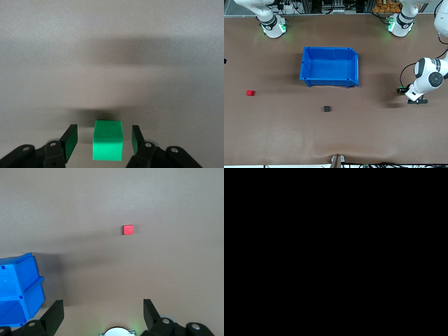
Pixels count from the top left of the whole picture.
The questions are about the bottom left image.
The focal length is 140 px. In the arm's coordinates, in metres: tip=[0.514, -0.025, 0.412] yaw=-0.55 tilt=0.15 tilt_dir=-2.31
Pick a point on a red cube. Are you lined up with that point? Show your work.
Red cube: pixel (128, 230)
Spot straight below the gripper: (111, 240)
Offset right in the image ≈ 0.064 m
Offset up in the image ≈ 0.046 m
Image right, in the arm's axes = (cos(yaw), sin(yaw)) = (cos(-0.55), sin(-0.55)) = (0.853, -0.523)
Image up, in the arm's axes = (-sin(yaw), cos(yaw)) = (0.523, 0.853)
Move = offset right × image right + offset up × image up = 0.064 × (0.853, -0.523) + 0.046 × (0.523, 0.853) = (0.079, 0.006) m
New position = tip + move = (0.514, -0.025) + (0.079, 0.006) = (0.593, -0.019) m
Length of the move = √(0.079² + 0.006²) = 0.079 m
Lined up (within 0.02 m)? 0.079 ≥ 0.02, so no
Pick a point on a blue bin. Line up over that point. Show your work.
Blue bin: pixel (21, 287)
Spot straight below the gripper: (111, 240)
Offset right in the image ≈ -0.311 m
Offset up in the image ≈ -0.128 m
Image right, in the arm's axes = (cos(yaw), sin(yaw)) = (cos(-0.55), sin(-0.55)) = (0.853, -0.523)
Image up, in the arm's axes = (-sin(yaw), cos(yaw)) = (0.523, 0.853)
Move = offset right × image right + offset up × image up = -0.311 × (0.853, -0.523) + (-0.128) × (0.523, 0.853) = (-0.332, 0.053) m
New position = tip + move = (0.514, -0.025) + (-0.332, 0.053) = (0.182, 0.028) m
Length of the move = √((-0.332)² + 0.053²) = 0.336 m
Lined up before moving (within 0.02 m)? 0.336 ≥ 0.02, so no
